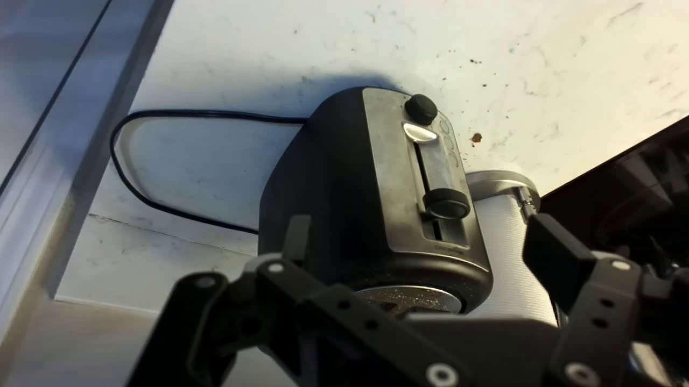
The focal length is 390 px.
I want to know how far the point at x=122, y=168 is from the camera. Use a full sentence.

The point at x=122, y=168 is at a depth of 43.6cm.

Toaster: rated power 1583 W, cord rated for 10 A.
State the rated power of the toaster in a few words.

1583 W

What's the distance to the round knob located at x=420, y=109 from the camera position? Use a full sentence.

In this image, the depth of the round knob located at x=420, y=109 is roughly 33.4cm.

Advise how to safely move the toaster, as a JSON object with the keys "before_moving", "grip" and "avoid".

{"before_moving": "make sure it is unplugged and cool", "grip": "hold the outer body firmly on both sides", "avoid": "pulling on the cord or lifting by the lever"}

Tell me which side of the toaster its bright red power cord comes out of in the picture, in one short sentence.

The cord isn't red; it is dark, and it comes out on the left side of the picture.

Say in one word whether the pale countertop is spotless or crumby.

Crumby

